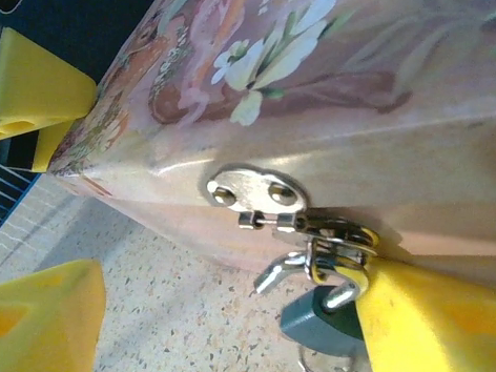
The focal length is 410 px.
Would the box at <390, 28> appear on the left or right if this photo were shown unmirrored?

right

Counting pixel columns from the left edge, does the box at <390, 28> come before the middle column?

no

